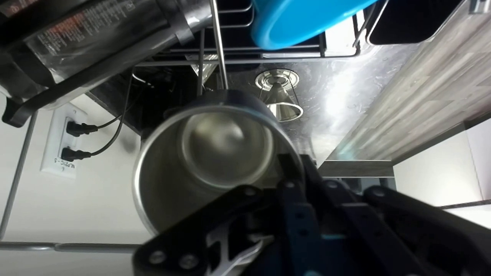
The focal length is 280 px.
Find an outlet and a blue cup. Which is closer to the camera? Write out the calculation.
Outlet: pixel (65, 138), depth: about 44.9 cm
Blue cup: pixel (218, 149), depth: about 22.1 cm
Comparison: 22.1 < 44.9
Closer: blue cup
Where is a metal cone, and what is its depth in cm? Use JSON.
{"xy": [282, 105], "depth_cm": 62.3}
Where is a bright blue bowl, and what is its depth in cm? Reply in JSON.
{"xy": [303, 19], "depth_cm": 17.3}
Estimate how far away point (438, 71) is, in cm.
215.6
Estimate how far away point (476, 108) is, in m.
2.79
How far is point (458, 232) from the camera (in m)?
0.10
